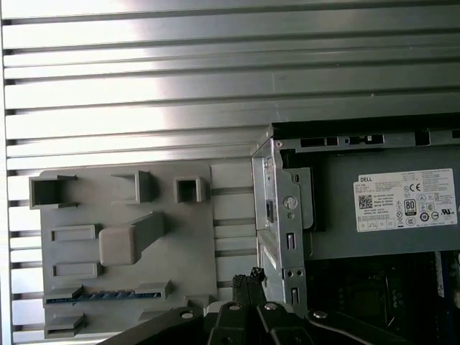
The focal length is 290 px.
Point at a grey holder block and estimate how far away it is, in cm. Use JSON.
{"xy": [123, 244], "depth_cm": 22.1}
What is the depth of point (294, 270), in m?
0.197
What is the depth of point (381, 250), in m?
0.212
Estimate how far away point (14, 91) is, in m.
0.371
